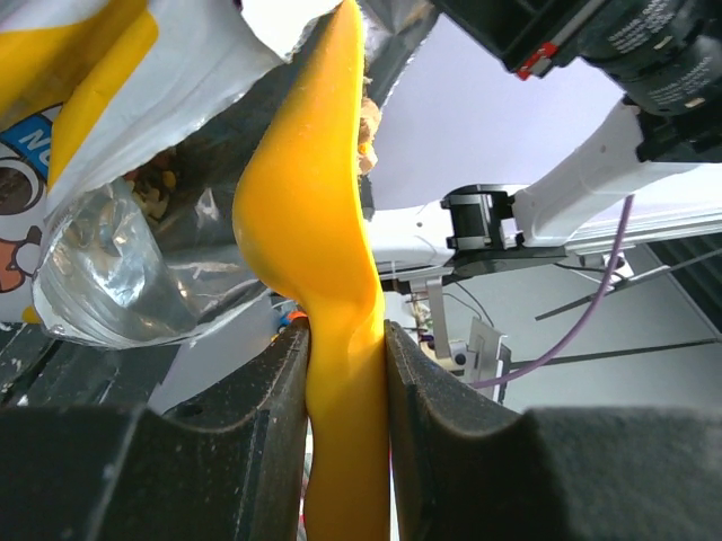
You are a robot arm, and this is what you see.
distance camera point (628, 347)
~289.2cm
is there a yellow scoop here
Yes
